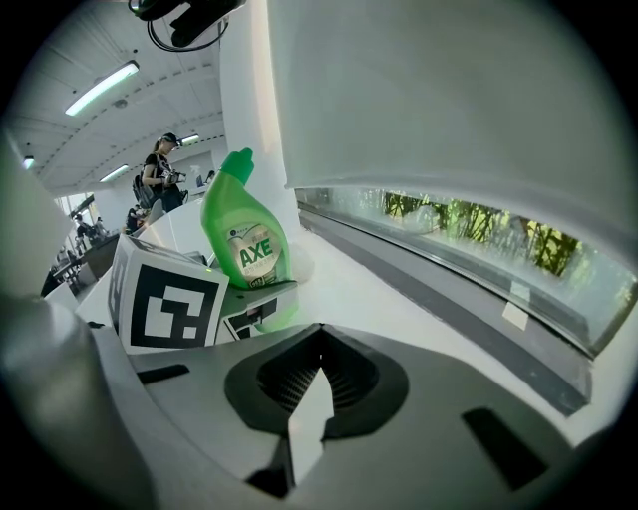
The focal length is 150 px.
Q: The labelled bottle at [245, 239] — depth?
A: 157 mm from the camera.
Q: Compute the norm of the vector from the spot at [386, 354] to the labelled bottle at [245, 239].
A: Approximately 163 mm.
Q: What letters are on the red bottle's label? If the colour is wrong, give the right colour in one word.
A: Green
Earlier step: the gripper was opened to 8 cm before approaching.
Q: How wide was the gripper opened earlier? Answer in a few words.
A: 8 cm
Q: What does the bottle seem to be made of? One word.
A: Plastic
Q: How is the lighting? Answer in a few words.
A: Bright, with daylight and ceiling lights
